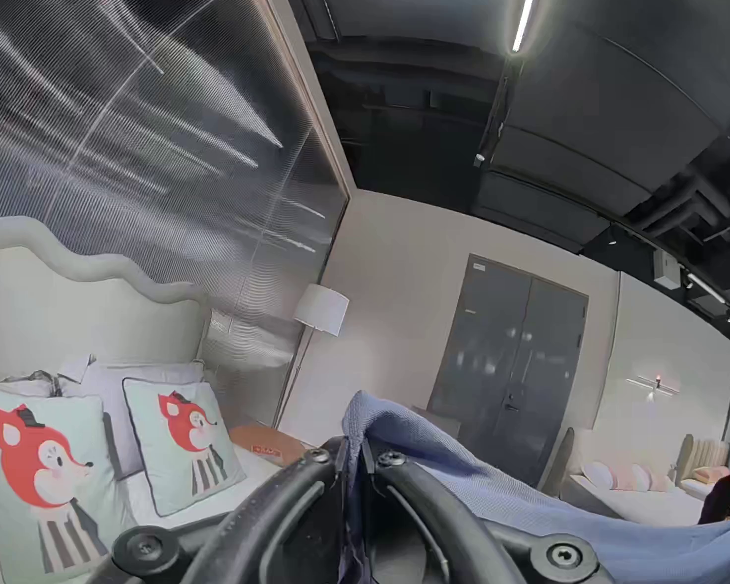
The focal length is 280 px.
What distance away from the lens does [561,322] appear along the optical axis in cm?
243.2

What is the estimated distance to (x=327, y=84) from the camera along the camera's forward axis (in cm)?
264.2

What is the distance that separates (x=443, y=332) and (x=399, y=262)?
0.811m

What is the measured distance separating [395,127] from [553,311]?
276.9 cm

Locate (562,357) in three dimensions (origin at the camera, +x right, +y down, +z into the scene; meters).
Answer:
(2.005, 0.608, 2.353)

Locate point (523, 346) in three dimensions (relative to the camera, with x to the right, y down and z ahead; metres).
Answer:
(1.551, 0.503, 2.445)

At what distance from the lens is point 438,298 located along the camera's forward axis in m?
2.663

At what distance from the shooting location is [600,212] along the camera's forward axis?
5.982ft

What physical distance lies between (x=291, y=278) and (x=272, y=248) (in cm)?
42.1

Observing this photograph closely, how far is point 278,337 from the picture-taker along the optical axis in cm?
219.4

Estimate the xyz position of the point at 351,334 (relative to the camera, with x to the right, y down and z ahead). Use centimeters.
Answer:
(-13.0, 40.4, 267.2)

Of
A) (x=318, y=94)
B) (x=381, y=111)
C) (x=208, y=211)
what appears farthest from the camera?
(x=381, y=111)

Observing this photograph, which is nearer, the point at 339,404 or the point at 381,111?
the point at 339,404

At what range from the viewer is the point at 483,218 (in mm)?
2769

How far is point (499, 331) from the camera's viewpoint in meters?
2.515

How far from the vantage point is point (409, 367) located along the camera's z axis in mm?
2542

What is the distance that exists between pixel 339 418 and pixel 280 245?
1655 mm

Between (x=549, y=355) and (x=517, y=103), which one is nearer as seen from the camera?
(x=517, y=103)

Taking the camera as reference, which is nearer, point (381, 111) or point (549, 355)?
point (549, 355)

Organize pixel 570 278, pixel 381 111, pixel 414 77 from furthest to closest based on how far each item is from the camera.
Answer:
1. pixel 381 111
2. pixel 570 278
3. pixel 414 77

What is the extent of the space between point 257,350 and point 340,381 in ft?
3.148

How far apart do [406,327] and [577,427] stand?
2.133 meters

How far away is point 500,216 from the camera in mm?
2637
